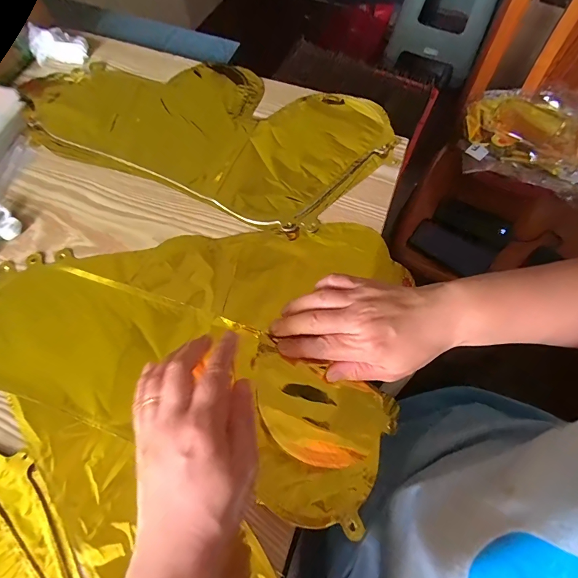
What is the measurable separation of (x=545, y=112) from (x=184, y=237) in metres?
0.84

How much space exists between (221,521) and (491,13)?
1.81 meters

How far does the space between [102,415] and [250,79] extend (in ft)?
1.45

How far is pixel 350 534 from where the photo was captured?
267 millimetres

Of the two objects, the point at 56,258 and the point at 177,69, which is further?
the point at 177,69

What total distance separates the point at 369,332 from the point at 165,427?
0.16 meters

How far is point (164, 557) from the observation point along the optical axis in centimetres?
19.9

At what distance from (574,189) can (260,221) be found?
70.9cm

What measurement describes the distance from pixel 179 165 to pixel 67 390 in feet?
0.86

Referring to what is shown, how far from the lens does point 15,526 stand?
0.885 feet

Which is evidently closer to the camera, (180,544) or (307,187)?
(180,544)

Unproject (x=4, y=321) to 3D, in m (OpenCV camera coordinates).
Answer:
(-0.270, 0.031, 0.337)

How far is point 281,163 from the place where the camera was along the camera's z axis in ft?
1.34

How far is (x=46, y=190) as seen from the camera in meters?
0.40

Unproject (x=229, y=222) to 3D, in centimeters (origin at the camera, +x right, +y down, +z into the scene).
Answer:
(-6.4, -7.2, 38.1)

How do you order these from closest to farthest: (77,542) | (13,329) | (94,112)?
(77,542)
(13,329)
(94,112)

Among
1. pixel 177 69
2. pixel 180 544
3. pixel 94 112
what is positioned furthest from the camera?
pixel 177 69

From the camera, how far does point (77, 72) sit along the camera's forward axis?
0.47 metres

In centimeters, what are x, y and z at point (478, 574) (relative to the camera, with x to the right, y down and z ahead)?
(9.9, 15.0, 18.6)

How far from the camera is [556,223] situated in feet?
2.48

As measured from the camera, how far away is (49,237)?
0.37 metres

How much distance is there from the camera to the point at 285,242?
370mm
